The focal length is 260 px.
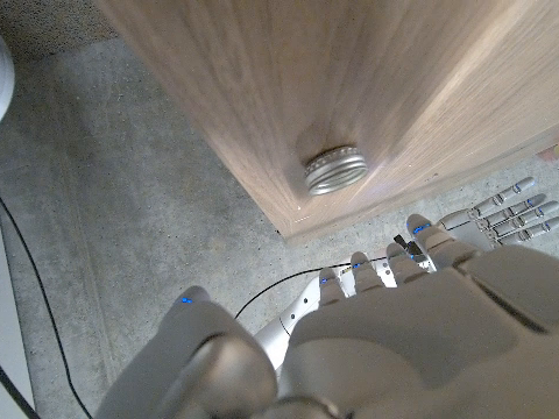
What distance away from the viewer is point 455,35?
8.2 cm

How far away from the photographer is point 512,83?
0.134m

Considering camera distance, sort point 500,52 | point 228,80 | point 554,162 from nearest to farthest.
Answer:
point 228,80 → point 500,52 → point 554,162

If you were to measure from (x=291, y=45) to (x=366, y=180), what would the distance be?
0.690 feet

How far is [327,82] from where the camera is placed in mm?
87

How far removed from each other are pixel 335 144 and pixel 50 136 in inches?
46.94

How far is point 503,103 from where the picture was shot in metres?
0.162

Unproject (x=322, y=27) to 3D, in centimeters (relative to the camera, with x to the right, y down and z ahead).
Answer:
(1.1, -4.2, 6.6)

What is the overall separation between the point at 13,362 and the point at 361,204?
1129 millimetres

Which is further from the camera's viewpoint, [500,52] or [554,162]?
[554,162]

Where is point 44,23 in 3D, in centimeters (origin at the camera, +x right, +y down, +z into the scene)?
(-71.2, -52.4, 92.7)

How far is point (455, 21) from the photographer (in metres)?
0.076

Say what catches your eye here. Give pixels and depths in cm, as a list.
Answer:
- bottle cap (335,171): 14.0 cm

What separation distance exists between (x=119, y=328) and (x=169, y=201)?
410 mm

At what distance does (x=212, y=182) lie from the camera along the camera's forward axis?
93.5cm

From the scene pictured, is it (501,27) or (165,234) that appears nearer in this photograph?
(501,27)

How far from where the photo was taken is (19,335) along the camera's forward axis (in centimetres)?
91.1

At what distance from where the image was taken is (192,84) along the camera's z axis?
0.073 meters
